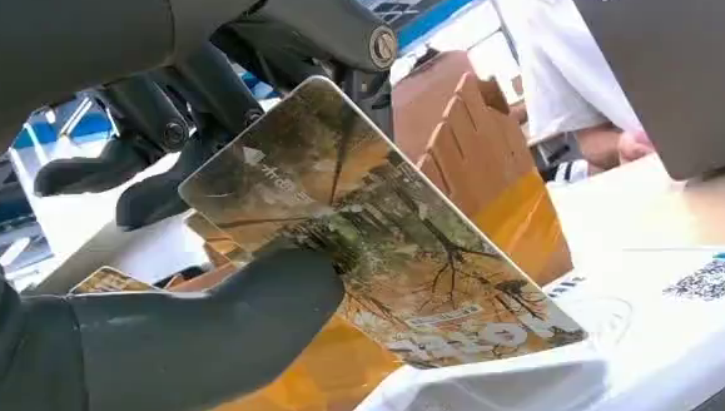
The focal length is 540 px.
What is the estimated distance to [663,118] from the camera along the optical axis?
33.6cm

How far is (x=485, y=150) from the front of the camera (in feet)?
0.877

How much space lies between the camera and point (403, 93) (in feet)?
1.124

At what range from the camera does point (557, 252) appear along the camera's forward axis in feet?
0.968

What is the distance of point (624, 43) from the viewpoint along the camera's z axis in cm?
32.8

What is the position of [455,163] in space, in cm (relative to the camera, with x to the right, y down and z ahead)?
(4.1, -1.8, 24.1)

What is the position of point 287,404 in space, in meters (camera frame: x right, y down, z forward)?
(-0.034, 0.090, 0.241)

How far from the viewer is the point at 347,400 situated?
0.733ft

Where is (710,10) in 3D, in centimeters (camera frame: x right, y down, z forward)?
(19.3, -10.8, 29.9)

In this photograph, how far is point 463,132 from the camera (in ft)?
0.843

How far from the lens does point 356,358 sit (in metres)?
0.214

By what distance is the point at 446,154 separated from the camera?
0.238m
